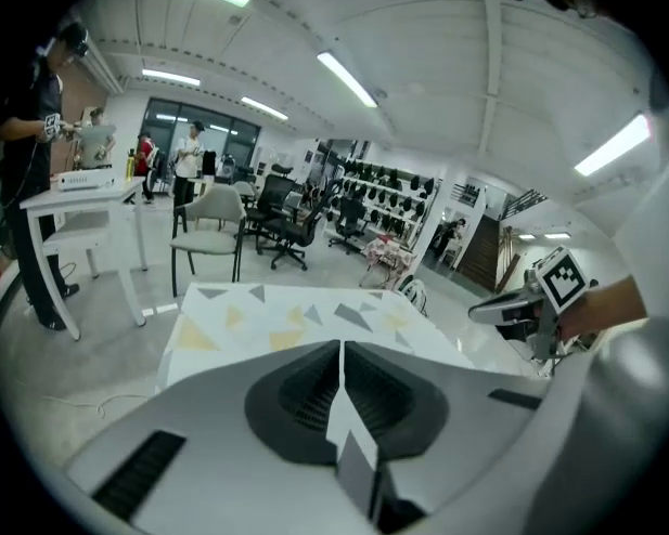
pixel 256,227 depth (from camera) - 2.3 m
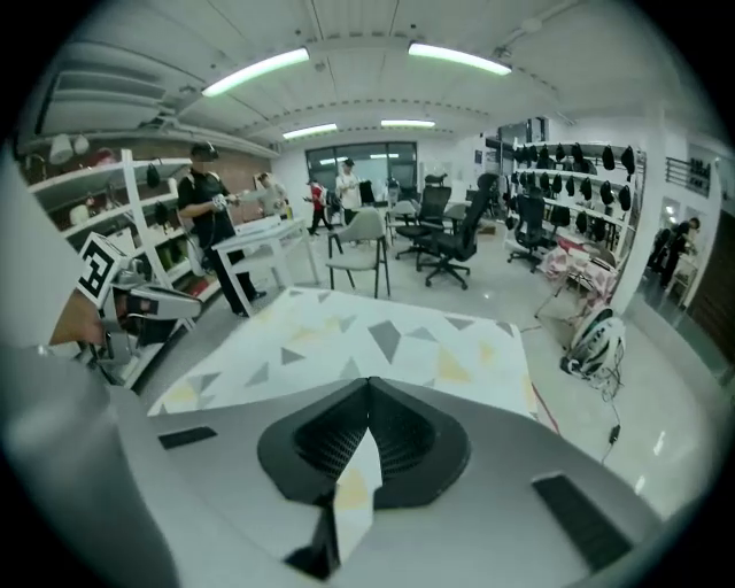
pixel 277,332 depth (from camera) - 0.4 m
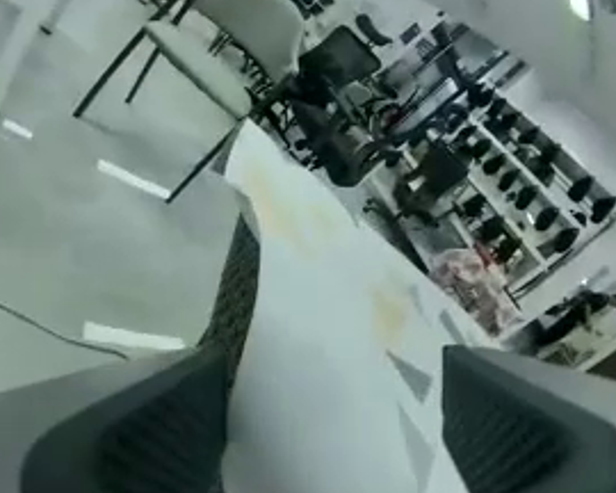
pixel 400,186 depth (from camera) - 3.1 m
